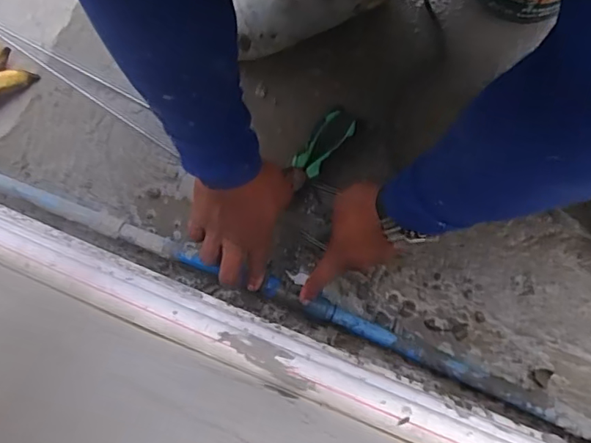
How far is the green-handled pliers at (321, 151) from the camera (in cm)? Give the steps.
Edge pixels: (356, 118), (295, 188)
Real span parallel to the image plane ≈ 12.5 cm
Apparent span = √((356 - 295)² + (188 - 118)²) = 93 px
Focal length ≈ 530 px
Depth = focal length · real span / apparent span = 530 · 12.5 / 93 = 71.2 cm
